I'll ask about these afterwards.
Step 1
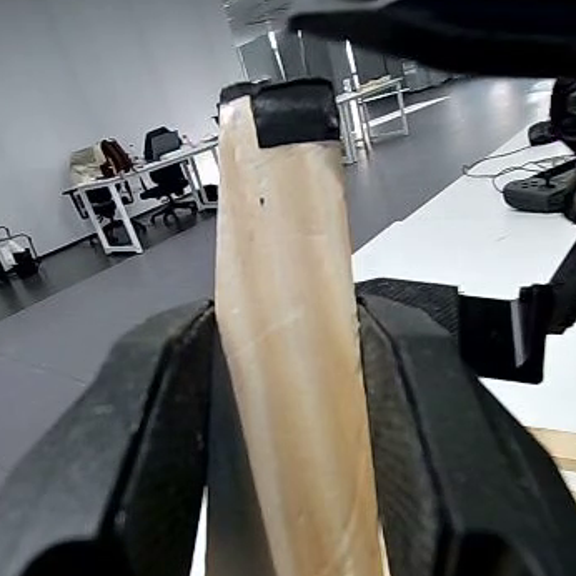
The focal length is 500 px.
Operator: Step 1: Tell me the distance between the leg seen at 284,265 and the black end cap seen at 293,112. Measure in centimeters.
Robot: 3.2 centimeters
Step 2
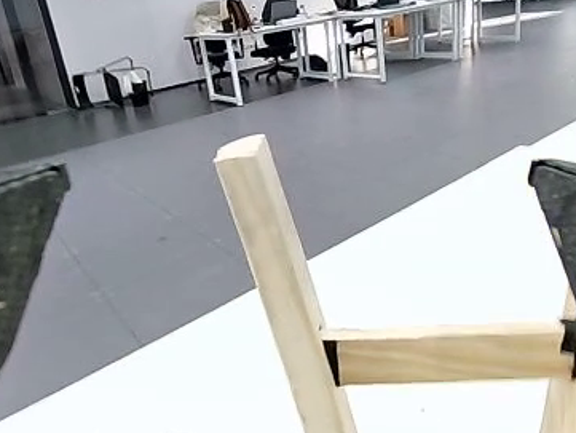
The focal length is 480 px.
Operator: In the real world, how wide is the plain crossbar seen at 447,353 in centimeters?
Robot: 2.2 centimeters
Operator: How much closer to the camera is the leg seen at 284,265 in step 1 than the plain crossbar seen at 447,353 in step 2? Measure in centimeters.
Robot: 10.0 centimeters
